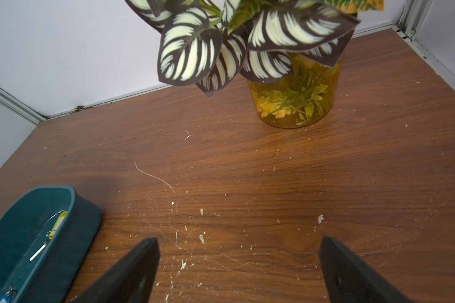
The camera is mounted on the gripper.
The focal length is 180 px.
Operator: Which ways, and how much each, should the gripper shift so its fingertips land on the amber translucent pot @ (292, 101)? Report lengths in cm.
Robot: right 8.5 cm / up 2.1 cm / forward 21.4 cm
Operator: What 3D move, in the hand's own frame, puts the fingertips on the potted plant @ (278, 35)? Report lengths in cm.
Robot: right 2.2 cm / up 9.5 cm / forward 6.2 cm
